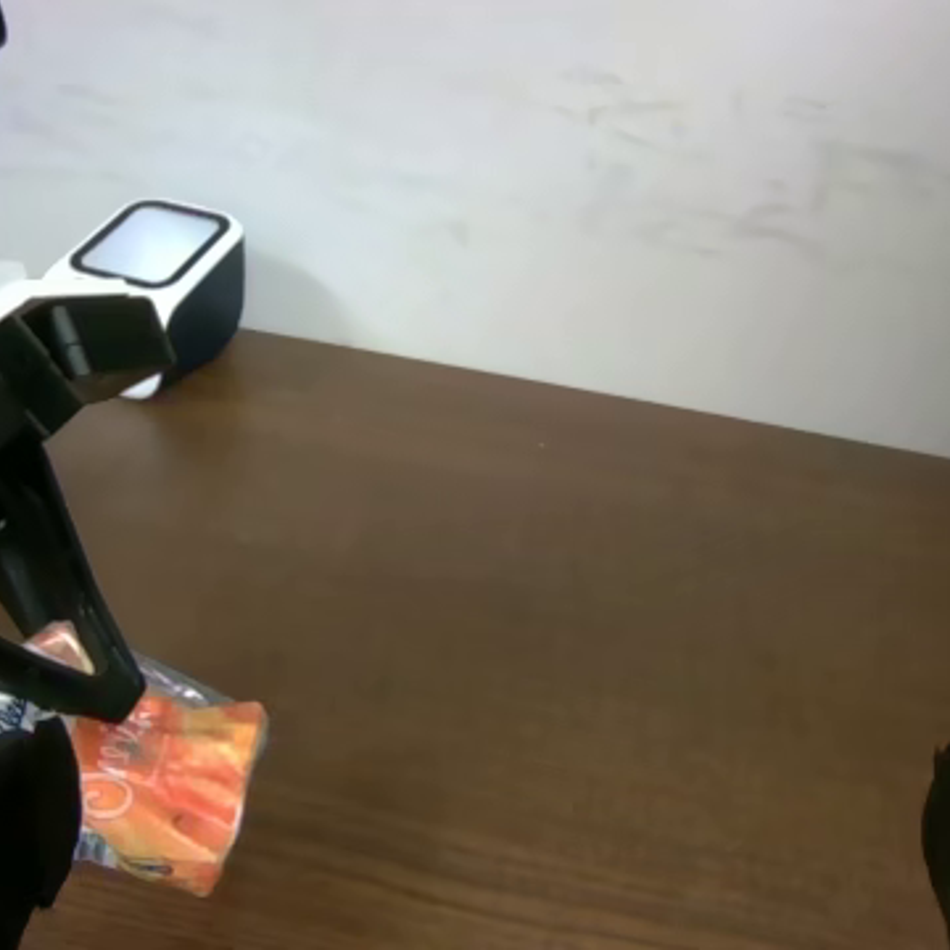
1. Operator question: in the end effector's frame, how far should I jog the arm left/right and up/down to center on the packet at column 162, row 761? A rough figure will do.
You'd move 4 inches to the left and 4 inches down.
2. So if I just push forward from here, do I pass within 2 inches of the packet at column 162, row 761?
no
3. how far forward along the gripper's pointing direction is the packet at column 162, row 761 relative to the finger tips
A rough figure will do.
Still 5 inches.
